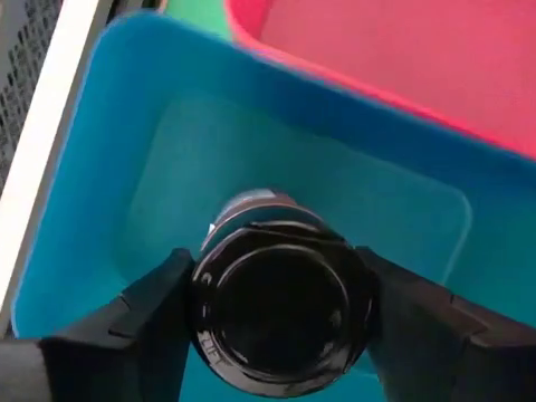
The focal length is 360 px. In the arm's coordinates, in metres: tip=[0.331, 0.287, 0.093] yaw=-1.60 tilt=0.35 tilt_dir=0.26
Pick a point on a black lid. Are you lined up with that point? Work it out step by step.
Black lid: pixel (275, 304)
Spot straight below the gripper: (271, 268)
Offset right in the image ≈ 0.001 m
Offset up in the image ≈ -0.001 m
Image right, in the arm's axes = (cos(yaw), sin(yaw)) = (cos(-1.60), sin(-1.60)) = (-0.029, -1.000)
Image up, in the arm's axes = (-sin(yaw), cos(yaw)) = (1.000, -0.029)
Move = offset right * image right + offset up * image up = 0.001 * (-0.029, -1.000) + (-0.001) * (1.000, -0.029) = (-0.001, -0.001) m
New position = tip + move = (0.331, 0.287) + (-0.001, -0.001) = (0.330, 0.286) m
Distance to move = sqrt((-0.001)^2 + (-0.001)^2) = 0.001 m
Lined up (within 0.02 m)? 0.001 < 0.02, so yes
